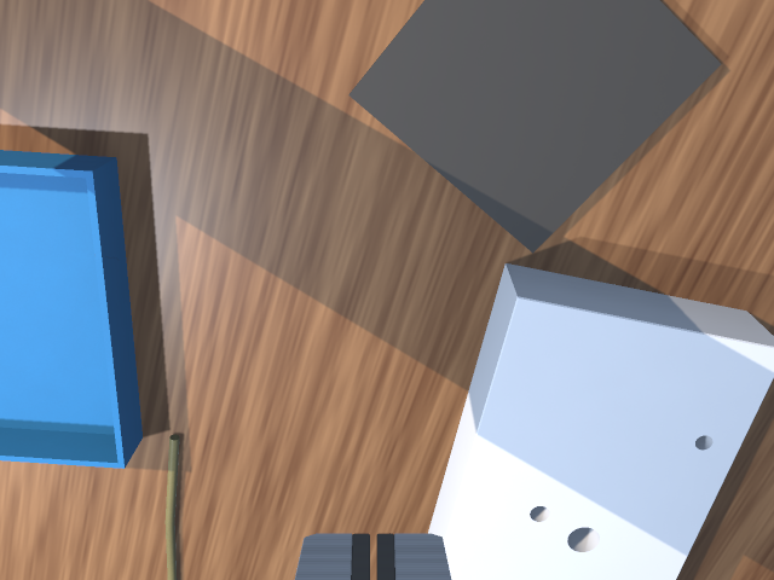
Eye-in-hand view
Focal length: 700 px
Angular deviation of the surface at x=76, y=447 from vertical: 0 degrees
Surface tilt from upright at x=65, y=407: 90 degrees
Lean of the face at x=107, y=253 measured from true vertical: 1 degree
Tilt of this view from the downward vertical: 23 degrees
